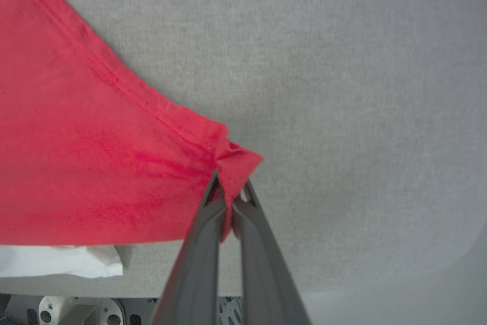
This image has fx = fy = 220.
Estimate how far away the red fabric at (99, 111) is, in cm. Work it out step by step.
Actual span ≈ 15.6 cm
Edges: (99, 39), (99, 243)
Span in pixels = 243 − 39 = 204 px
Distance = focal length × actual span ÷ span in pixels = 220 × 15.6 ÷ 204 = 16.8 cm
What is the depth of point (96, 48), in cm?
15.8
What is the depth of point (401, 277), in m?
0.20
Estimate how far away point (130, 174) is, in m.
0.17
